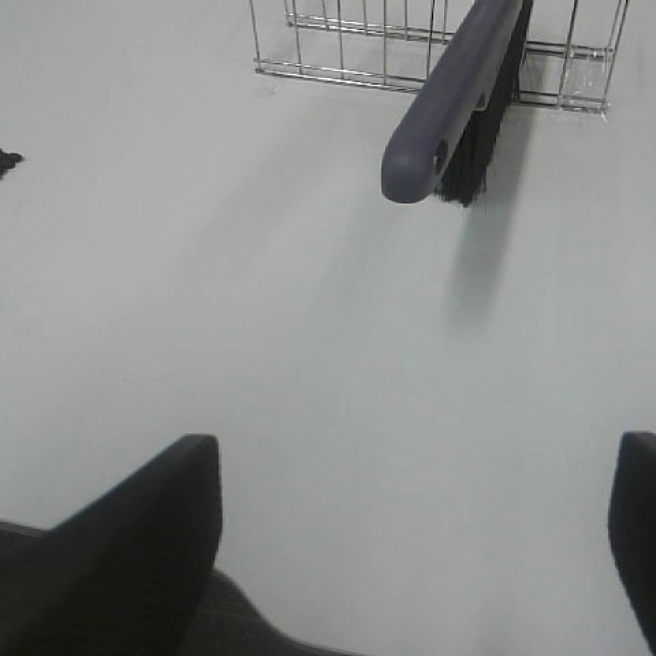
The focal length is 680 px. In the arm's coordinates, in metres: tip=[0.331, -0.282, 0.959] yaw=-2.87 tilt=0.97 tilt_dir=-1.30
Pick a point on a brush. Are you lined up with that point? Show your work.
Brush: at (457, 96)
Going straight down, the gripper lands: below the picture
Gap right in the picture ~ 0.028 m
Gap up in the picture ~ 0.253 m
Picture right, in the arm's axes = (cos(yaw), sin(yaw)) = (cos(-2.87), sin(-2.87)) = (-0.963, -0.268)
Picture up, in the arm's axes = (-sin(yaw), cos(yaw)) = (0.268, -0.963)
Move = gap right * picture right + gap up * picture up = 0.028 * (-0.963, -0.268) + 0.253 * (0.268, -0.963) = (0.041, -0.251) m
Goal = tip + move = (0.331, -0.282) + (0.041, -0.251) = (0.372, -0.533) m
Length of the move = sqrt(0.041**2 + (-0.251)**2) = 0.254 m
Lined up (within 0.02 m)? 0.254 >= 0.02, so no
